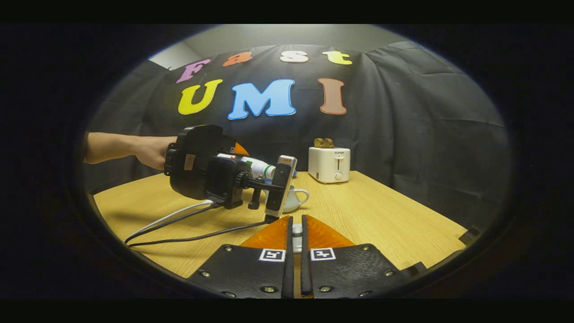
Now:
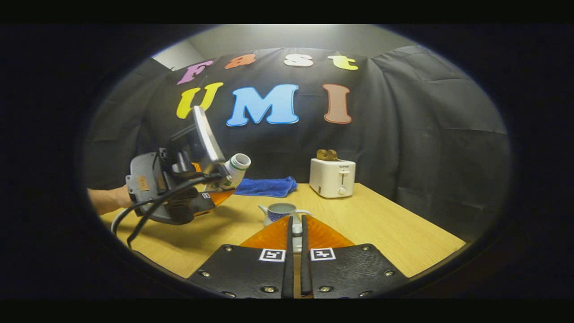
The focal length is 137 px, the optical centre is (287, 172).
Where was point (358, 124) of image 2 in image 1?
[353, 115]
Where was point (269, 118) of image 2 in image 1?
[268, 111]
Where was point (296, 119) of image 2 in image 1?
[293, 111]
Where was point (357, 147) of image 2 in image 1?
[353, 137]
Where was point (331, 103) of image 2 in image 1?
[327, 96]
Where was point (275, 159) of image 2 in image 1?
[275, 149]
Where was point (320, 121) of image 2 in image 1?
[317, 112]
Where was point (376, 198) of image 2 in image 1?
[372, 184]
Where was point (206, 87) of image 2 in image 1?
[206, 84]
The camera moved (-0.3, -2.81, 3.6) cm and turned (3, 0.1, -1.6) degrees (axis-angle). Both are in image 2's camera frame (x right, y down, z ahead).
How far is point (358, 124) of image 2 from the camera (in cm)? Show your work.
Same point in image 1: (353, 115)
Lens distortion: too large to triangulate
Depth ≈ 59.3 cm
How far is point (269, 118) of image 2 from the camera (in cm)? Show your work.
Same point in image 1: (268, 111)
Lens distortion: too large to triangulate
Depth ≈ 59.0 cm
